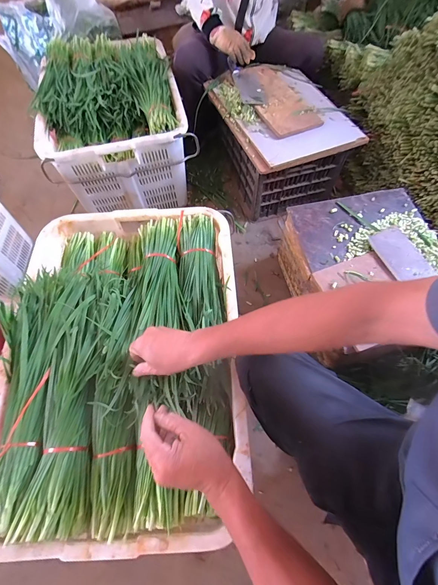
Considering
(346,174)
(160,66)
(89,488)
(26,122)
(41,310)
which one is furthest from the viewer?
(26,122)

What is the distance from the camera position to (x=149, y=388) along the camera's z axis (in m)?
0.504

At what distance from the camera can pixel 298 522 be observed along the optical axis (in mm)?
698

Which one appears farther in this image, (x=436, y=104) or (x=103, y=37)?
(x=103, y=37)

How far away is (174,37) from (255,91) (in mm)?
620

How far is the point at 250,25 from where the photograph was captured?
1022mm

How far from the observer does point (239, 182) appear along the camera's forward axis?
1.150 meters

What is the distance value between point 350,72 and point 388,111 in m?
0.255

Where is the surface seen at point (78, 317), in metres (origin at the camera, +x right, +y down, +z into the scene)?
(-0.278, 0.050, 0.562)

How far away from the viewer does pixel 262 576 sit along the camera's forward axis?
0.318 meters

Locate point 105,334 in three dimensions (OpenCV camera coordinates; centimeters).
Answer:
(-22.0, 8.1, 55.4)

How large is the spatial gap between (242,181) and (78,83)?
2.038 feet

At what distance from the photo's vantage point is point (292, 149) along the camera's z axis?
92.0cm

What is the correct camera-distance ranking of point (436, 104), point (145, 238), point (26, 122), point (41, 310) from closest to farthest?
point (41, 310) < point (145, 238) < point (436, 104) < point (26, 122)

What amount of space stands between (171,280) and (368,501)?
50.9cm

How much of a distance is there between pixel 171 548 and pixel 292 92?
4.061 feet

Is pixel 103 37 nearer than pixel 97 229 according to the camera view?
No

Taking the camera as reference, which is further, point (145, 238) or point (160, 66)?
point (160, 66)

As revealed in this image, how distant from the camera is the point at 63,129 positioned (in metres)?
0.892

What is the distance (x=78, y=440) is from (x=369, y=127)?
1250 millimetres

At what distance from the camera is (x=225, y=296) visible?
61.0 cm

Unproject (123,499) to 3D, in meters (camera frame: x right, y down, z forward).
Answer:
(-0.154, 0.332, 0.456)

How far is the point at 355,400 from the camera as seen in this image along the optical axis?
0.475 m
